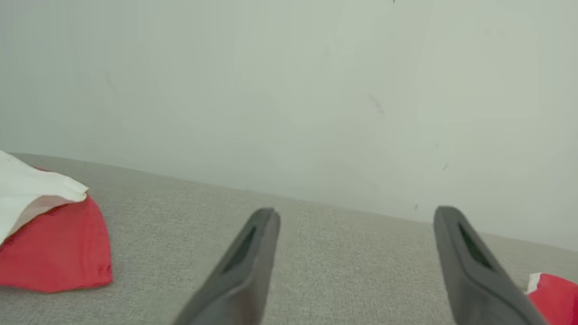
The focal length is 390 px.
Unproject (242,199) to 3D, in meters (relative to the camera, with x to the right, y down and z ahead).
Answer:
(-0.046, 0.037, 0.411)

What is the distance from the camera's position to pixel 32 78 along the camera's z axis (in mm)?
644

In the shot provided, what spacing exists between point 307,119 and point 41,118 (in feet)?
1.367

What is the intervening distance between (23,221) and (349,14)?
485 mm

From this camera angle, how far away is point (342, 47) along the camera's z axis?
60.7 cm

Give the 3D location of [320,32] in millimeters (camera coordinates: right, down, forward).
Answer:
(48, -198, 599)

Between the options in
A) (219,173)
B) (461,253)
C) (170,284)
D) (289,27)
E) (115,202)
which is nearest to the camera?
(461,253)

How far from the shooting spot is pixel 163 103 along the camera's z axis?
653 millimetres

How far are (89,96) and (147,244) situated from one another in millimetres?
427

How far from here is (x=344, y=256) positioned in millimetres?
340

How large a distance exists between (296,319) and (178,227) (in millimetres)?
134

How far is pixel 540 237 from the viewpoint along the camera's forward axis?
2.412 ft

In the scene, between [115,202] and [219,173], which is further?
[219,173]

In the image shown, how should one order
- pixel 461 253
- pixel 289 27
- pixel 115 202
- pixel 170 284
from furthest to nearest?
pixel 289 27, pixel 115 202, pixel 170 284, pixel 461 253

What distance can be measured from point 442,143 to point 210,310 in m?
0.655

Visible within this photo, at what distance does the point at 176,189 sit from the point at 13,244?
159 mm

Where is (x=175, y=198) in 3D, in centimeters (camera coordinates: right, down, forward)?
(-10.5, 3.4, 38.7)

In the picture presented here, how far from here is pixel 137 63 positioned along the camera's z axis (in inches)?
24.78

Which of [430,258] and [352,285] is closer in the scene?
[352,285]

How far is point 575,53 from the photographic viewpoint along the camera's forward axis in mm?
592

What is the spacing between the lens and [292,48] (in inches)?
24.02

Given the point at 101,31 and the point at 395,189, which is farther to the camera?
the point at 395,189

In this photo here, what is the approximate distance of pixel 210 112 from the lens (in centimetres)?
65.5
